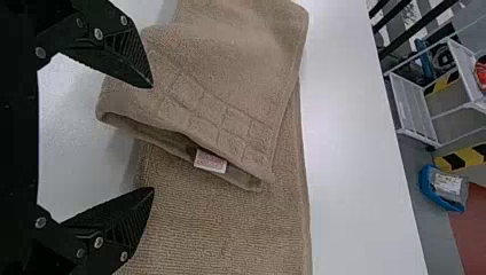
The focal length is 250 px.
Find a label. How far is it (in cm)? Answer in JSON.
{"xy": [210, 160], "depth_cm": 22.0}
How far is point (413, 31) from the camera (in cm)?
180.1
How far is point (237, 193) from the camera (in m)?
0.229
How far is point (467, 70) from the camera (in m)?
1.522
